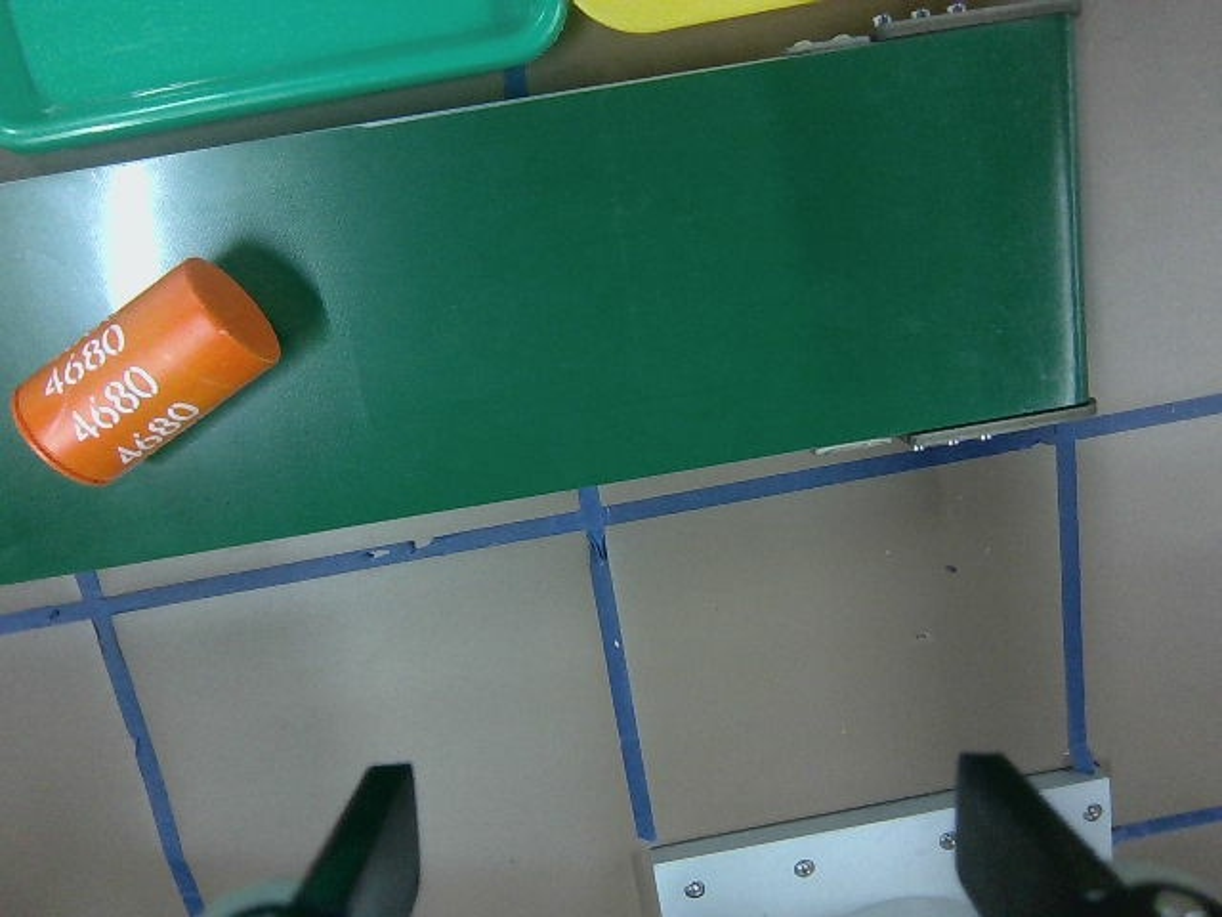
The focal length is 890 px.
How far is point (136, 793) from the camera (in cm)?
45.3
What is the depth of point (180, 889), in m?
0.468
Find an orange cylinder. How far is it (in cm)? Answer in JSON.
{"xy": [193, 339], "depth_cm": 31.1}
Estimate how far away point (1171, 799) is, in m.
0.489
